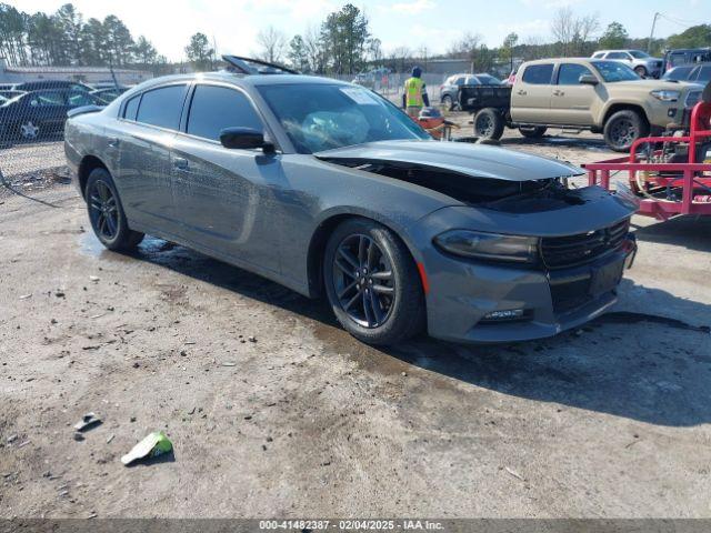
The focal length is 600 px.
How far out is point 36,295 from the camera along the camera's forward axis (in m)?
4.87

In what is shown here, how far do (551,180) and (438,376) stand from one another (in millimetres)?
1495

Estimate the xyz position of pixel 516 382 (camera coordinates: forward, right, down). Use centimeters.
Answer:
(327, 88, 64)

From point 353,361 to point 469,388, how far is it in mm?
713

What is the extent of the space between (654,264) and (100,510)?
480 cm

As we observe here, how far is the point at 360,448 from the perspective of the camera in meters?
2.74

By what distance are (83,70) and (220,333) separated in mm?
44857

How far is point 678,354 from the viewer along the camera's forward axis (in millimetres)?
3545

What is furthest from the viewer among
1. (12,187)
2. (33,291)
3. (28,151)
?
(28,151)

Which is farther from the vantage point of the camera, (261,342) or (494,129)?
(494,129)

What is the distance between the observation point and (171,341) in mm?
3938

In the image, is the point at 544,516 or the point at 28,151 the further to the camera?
the point at 28,151

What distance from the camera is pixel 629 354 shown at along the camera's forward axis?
356 centimetres

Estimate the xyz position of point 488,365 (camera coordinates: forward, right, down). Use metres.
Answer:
(3.47, 0.77, 0.58)

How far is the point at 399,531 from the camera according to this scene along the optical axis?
2.23m

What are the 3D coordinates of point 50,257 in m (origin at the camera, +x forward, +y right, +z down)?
(5.99, -3.06, -0.09)

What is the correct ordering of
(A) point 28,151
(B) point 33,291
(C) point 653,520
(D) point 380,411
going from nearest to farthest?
(C) point 653,520 → (D) point 380,411 → (B) point 33,291 → (A) point 28,151

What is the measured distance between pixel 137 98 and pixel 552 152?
1017 cm

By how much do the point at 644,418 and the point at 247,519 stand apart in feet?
6.36

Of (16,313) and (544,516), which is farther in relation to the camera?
(16,313)

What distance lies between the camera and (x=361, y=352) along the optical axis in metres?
3.67

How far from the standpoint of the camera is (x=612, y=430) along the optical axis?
9.25 ft

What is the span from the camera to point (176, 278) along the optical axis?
5234mm
